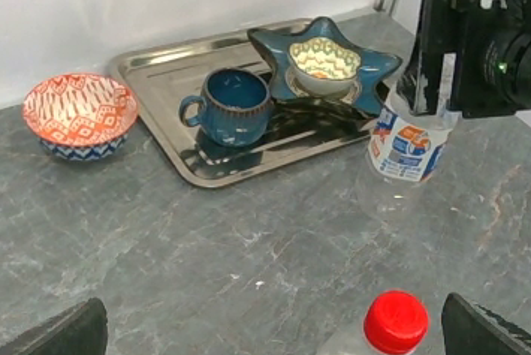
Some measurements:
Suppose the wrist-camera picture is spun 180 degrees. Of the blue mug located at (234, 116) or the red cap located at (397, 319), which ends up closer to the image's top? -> the red cap
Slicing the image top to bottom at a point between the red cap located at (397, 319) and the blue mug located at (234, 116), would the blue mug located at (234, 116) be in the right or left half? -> left
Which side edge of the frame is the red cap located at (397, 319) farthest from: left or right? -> left
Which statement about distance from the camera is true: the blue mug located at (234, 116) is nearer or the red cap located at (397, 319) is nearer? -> the red cap is nearer
